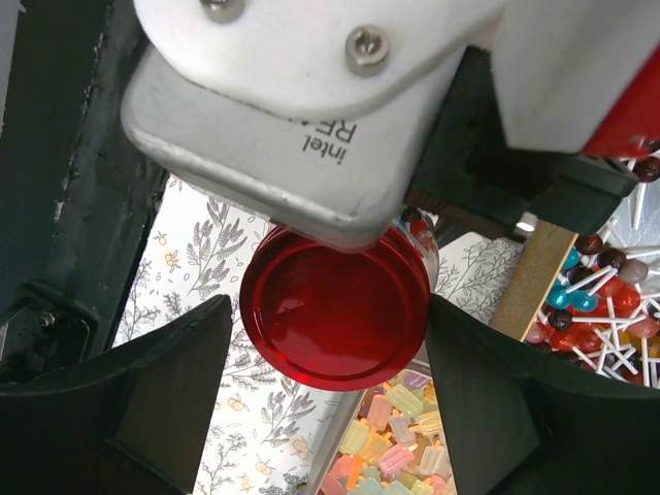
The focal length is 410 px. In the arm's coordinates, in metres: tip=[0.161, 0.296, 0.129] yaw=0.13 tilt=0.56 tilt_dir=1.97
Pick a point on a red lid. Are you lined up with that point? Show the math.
Red lid: at (335, 319)
Where the gripper would land: (326, 304)
Offset right in the picture: about 0.005 m
Offset up in the picture: about 0.003 m
Picture right, in the arm's axes = (cos(yaw), sin(yaw)) = (cos(0.13), sin(0.13)) = (0.992, 0.130)
Picture up, in the arm's axes = (-sin(yaw), cos(yaw)) = (-0.130, 0.992)
Move = offset right * picture right + offset up * picture up = 0.005 * (0.992, 0.130) + 0.003 * (-0.130, 0.992) = (0.005, 0.004) m
Goal = tip + move = (0.161, 0.296) + (0.005, 0.004) = (0.166, 0.300) m
Length of the move = sqrt(0.005^2 + 0.004^2) = 0.006 m
Lined up (within 0.02 m)? 0.006 < 0.02, so yes
